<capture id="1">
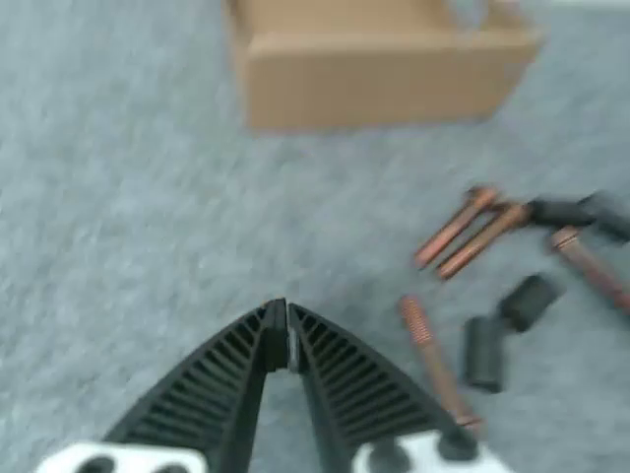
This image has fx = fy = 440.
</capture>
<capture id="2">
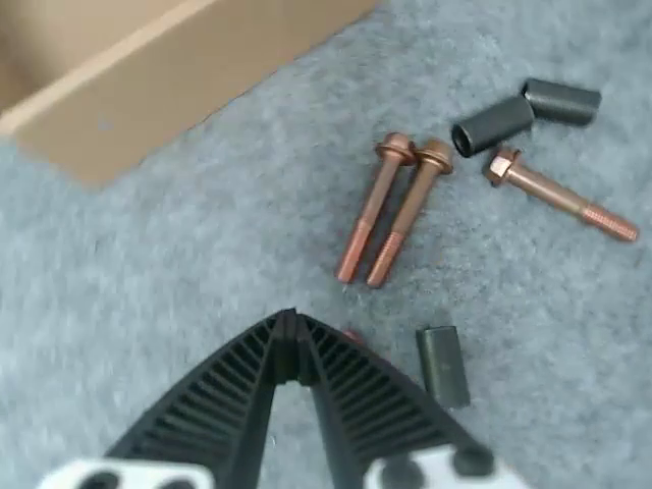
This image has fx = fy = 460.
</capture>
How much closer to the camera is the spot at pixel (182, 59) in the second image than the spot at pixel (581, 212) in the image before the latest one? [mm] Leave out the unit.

80

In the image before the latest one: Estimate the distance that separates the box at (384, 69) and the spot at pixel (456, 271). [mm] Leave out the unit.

128

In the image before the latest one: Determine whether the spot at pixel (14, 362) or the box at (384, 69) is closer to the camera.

spot at pixel (14, 362)

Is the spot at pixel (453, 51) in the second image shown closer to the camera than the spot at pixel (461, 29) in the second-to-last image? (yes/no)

yes

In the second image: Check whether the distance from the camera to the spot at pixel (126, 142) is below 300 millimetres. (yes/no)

yes

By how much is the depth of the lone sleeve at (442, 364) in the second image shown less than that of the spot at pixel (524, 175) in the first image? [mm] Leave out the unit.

110

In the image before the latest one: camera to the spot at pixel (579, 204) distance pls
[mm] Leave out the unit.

277

